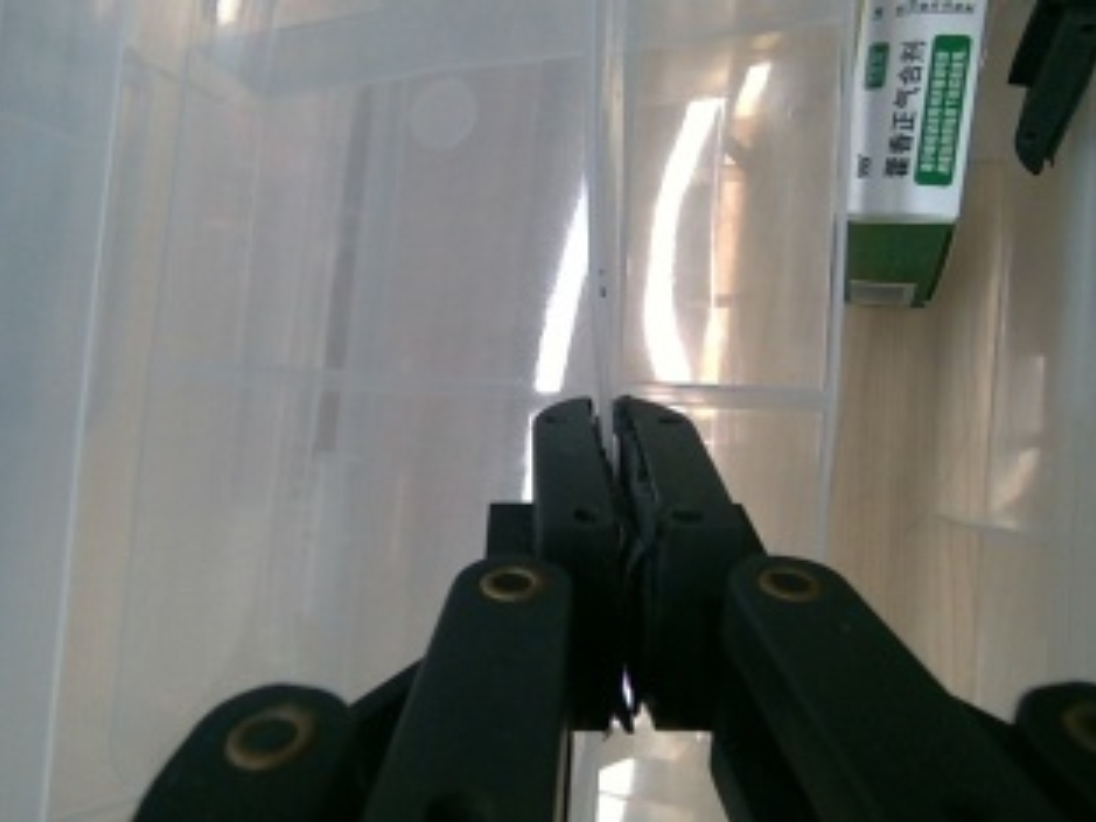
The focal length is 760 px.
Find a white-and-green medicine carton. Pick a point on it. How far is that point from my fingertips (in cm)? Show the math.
Where the fingertips would meet: at (595, 469), depth ≈ 11.4 cm
White-and-green medicine carton: at (912, 232), depth ≈ 18.6 cm
Forward = object depth - fingertip depth = 18.6 - 11.4 = 7.2 cm
Right of the fingertips ≈ 8.4 cm
Down from the fingertips ≈ -5.3 cm
Total distance = √(forward² + right² + down²) = √(7.2² + 8.4² + (-5.3)²) = 12.3 cm
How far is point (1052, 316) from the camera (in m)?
0.247
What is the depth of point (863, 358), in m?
0.268
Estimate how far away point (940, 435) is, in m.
0.257
